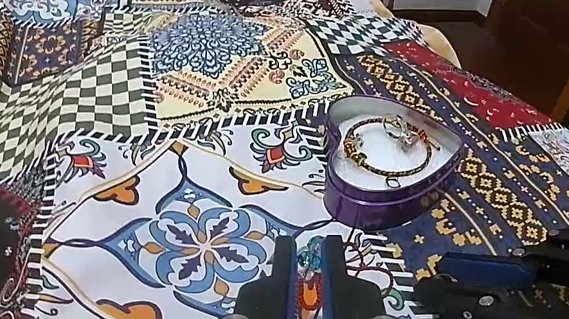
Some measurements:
Please work out how wide the purple heart-shaped box seen at [366, 206] is. In inches, please. Use a full sentence.
For the purple heart-shaped box seen at [366, 206], the width is 3.4 in.
how far is the heart-shaped jewelry box seen at [394, 160] from the purple heart-shaped box seen at [366, 206] in real life
In inches, please. Use a full sentence.
Measured in 3D, the distance from the purple heart-shaped box seen at [366, 206] to the heart-shaped jewelry box seen at [394, 160] is 1.9 in.
How wide is the heart-shaped jewelry box seen at [394, 160] from the gripper's point of view, in inches? Use a full sentence.
The physical width of the heart-shaped jewelry box seen at [394, 160] comes out to 3.4 in.
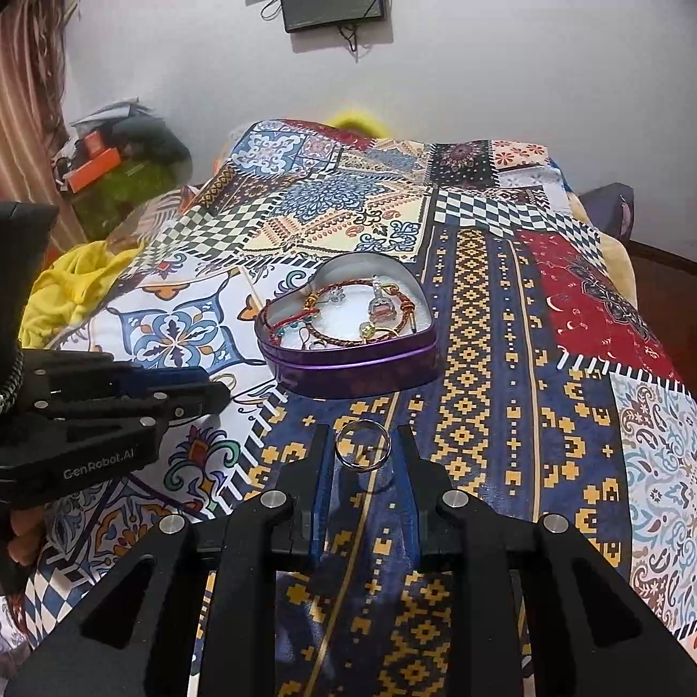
how far is the yellow cloth seen at [89, 281] from the heart-shaped jewelry box seen at [393, 364] in real life
In inches, please. Use a full sentence.
Measured in 3D, the distance from the heart-shaped jewelry box seen at [393, 364] to the yellow cloth seen at [89, 281] is 24.1 in.
